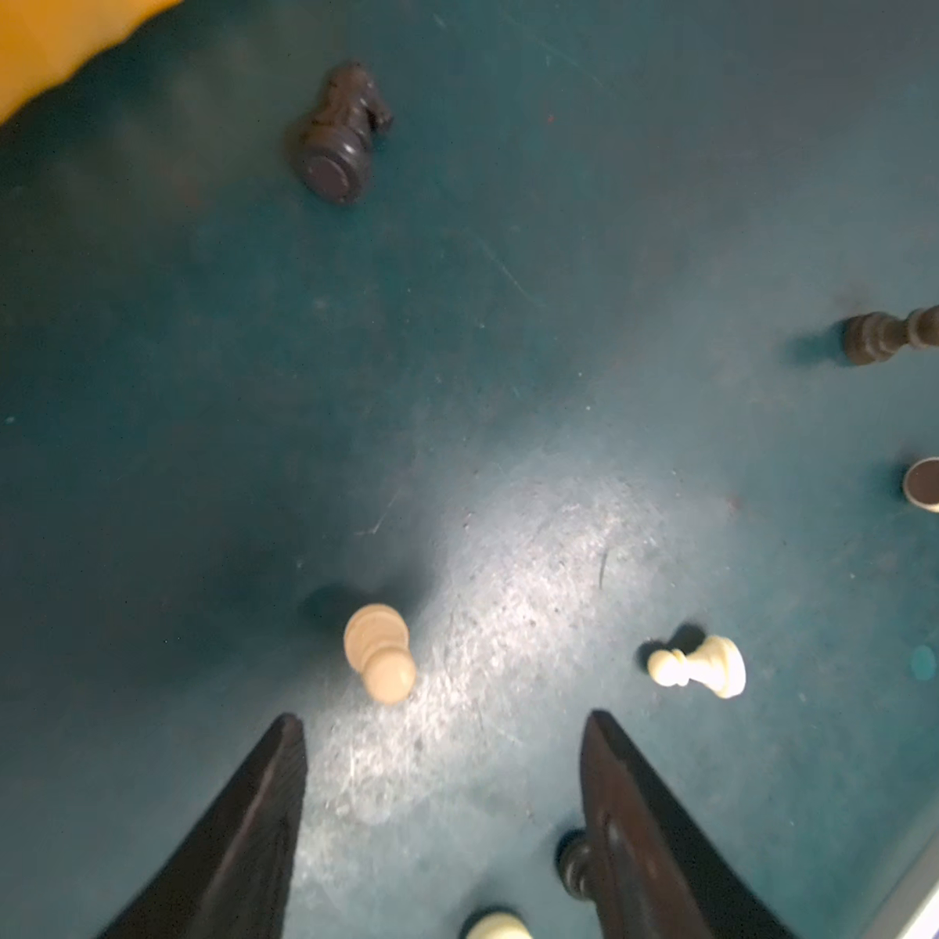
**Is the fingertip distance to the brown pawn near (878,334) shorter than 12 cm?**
no

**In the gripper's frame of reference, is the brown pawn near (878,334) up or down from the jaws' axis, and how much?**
4.7 cm up

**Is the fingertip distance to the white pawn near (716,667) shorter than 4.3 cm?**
no

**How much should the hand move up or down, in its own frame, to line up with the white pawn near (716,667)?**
2.8 cm down

